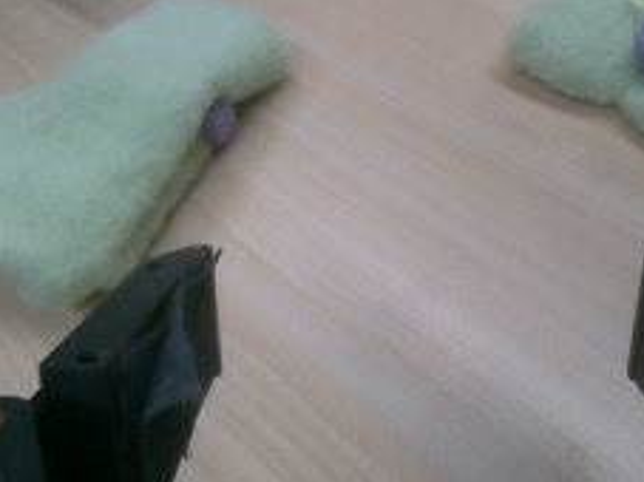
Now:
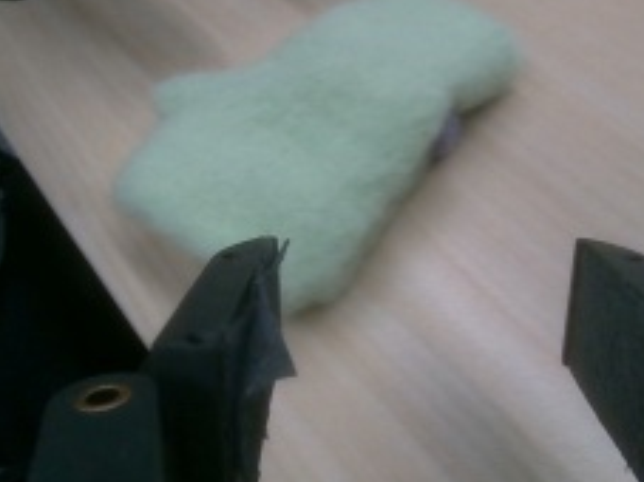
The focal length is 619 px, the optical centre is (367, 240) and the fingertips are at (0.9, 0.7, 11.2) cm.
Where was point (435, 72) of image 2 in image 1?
[196, 67]
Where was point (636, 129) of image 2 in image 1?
[399, 97]
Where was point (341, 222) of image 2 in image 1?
[108, 211]
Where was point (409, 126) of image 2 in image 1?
[168, 117]
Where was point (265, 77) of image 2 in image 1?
[46, 92]
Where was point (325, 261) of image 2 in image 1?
[93, 249]
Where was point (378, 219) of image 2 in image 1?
[150, 205]
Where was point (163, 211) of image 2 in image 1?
out of view
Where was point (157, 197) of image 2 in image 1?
out of view
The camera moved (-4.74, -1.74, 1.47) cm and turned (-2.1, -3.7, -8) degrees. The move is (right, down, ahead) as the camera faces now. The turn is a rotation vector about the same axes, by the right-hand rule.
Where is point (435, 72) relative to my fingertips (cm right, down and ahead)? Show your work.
Same point in image 1: (196, 67)
Lens distortion: small
With the camera's turn undone = (196, 67) rotated by (2.1, 3.7, 8) degrees = (264, 26)
Shift in x = 264 - 435 = -171 px
Pixels from centre = 264 - 367 = -103 px
Depth = (focal length * move right - pixels from centre * move ahead) / shift = (619 * (-4.74) - (-103) * 1.47) / (-171) = (-2934.06 - (-151.41)) / (-171) = -2782.65 / (-171) = 16.3 cm
Right of the camera = (x - centre x) * depth / focal length = (435 - 367) * 16.3 / 619 = 1.8 cm
Down from the camera = (y - centre y) * depth / focal length = (72 - 240) * 16.3 / 619 = -4.4 cm
From the fingertips = (right, down, depth) - fingertips = (1.8, -4.4, 16.3) - (0.9, 0.7, 11.2) = (0.9, -5.1, 5.1) cm
Between the fingers? no
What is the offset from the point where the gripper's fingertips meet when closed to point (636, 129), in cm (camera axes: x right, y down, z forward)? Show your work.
Same point in image 1: (399, 97)
Lens distortion: small
With the camera's turn undone = (399, 97) rotated by (2.1, 3.7, 8) degrees = (461, 81)
Shift in x = 461 - 636 = -175 px
Pixels from centre = 461 - 367 = 94 px
Depth = (focal length * move right - pixels from centre * move ahead) / shift = (619 * (-4.74) - 94 * 1.47) / (-175) = (-2934.06 - 138.18) / (-175) = -3072.24 / (-175) = 17.6 cm
Right of the camera = (x - centre x) * depth / focal length = (636 - 367) * 17.6 / 619 = 7.6 cm
Down from the camera = (y - centre y) * depth / focal length = (129 - 240) * 17.6 / 619 = -3.2 cm
From the fingertips = (right, down, depth) - fingertips = (7.6, -3.2, 17.6) - (0.9, 0.7, 11.2) = (6.7, -3.9, 6.4) cm
Between the fingers? no
